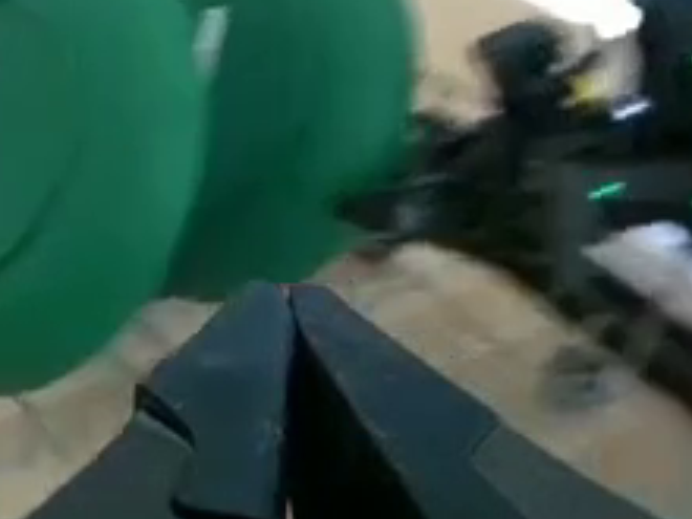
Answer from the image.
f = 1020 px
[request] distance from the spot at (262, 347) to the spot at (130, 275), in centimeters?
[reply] 37 centimeters
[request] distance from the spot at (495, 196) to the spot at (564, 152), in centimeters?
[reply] 4 centimeters
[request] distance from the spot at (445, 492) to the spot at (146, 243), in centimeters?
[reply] 39 centimeters
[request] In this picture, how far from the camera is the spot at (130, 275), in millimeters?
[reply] 446 millimeters
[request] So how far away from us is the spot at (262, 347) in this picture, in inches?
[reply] 3 inches
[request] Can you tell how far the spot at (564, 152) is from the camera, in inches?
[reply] 21 inches
